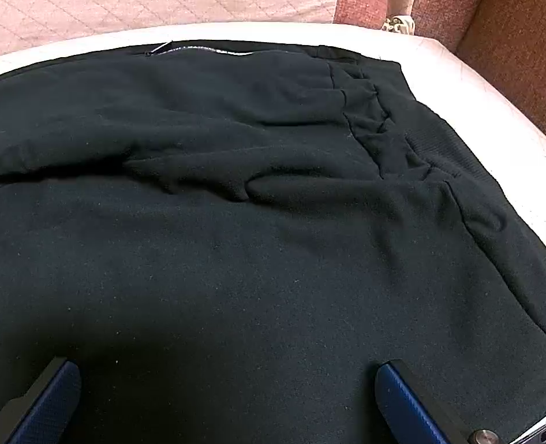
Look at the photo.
From the viewpoint of this photo, the spot at pixel [348, 283] is 5.1 inches away.
In the real scene, the spot at pixel [55, 111] and the spot at pixel [501, 282] are separated by 10.1 inches, point to point.
Going straight from the spot at pixel [274, 207] to the spot at pixel [44, 359] covers 4.3 inches.
The spot at pixel [44, 359] has a depth from the camera of 3.7 inches.
The camera sees the spot at pixel [157, 64] at a depth of 9.3 inches.
The spot at pixel [348, 283] lies at a distance from the spot at pixel [380, 152] of about 3.5 inches.
